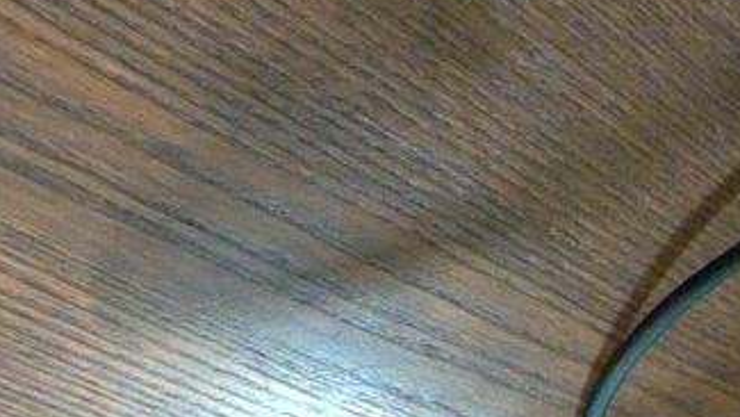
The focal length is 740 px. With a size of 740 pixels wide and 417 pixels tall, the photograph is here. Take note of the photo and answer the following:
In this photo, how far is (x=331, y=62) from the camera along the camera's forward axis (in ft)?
0.379

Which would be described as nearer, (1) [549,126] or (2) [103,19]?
(2) [103,19]

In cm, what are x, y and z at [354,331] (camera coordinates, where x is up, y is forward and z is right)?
(-2.2, 13.6, -0.3)

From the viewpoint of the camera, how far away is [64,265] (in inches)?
4.52

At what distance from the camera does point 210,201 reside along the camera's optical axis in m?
0.118

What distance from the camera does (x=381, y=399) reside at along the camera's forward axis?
0.144 metres

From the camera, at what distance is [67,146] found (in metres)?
0.108

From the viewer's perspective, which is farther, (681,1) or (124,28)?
(681,1)

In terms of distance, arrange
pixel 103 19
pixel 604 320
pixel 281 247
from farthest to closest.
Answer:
pixel 604 320, pixel 281 247, pixel 103 19

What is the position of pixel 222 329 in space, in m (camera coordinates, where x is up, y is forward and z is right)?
(-0.021, 0.128, -0.026)

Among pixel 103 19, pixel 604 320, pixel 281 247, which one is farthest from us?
pixel 604 320

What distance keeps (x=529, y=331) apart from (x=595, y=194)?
0.029m

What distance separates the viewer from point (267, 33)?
0.363 ft

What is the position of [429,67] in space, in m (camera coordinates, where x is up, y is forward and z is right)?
(0.023, 0.121, 0.009)

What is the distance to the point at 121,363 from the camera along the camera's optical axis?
0.124 m

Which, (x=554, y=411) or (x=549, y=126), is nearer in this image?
(x=549, y=126)

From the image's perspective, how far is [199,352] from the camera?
0.128 metres

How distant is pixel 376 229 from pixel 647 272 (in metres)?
0.058

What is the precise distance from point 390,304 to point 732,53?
75mm

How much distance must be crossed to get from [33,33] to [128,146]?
0.022m

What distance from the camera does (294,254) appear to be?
0.126 m

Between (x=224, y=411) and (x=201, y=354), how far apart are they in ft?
0.043
